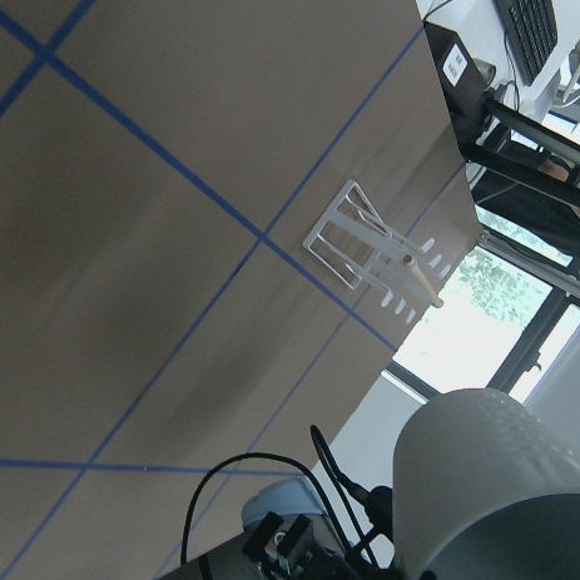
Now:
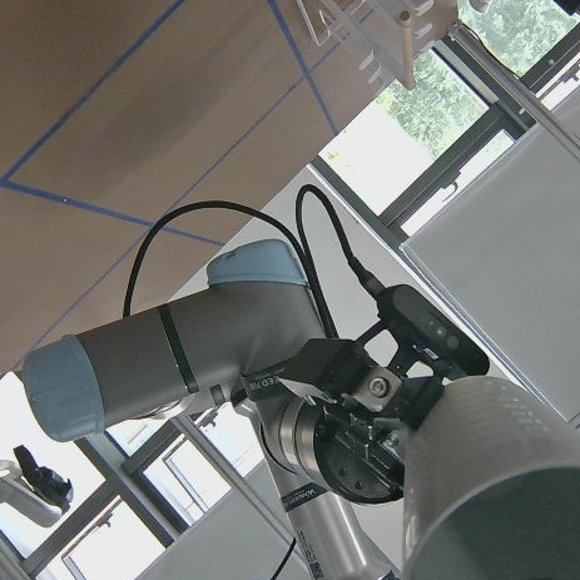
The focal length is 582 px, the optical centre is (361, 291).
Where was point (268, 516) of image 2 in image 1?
out of view
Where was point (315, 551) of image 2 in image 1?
out of view
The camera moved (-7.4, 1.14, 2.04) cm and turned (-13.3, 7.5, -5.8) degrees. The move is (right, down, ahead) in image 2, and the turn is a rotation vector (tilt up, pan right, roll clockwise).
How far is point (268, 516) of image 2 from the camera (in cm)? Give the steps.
In image 1: out of view, so can't triangulate
Depth ≈ 148.9 cm
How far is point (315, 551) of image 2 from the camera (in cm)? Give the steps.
In image 1: out of view, so can't triangulate
Depth ≈ 72.4 cm
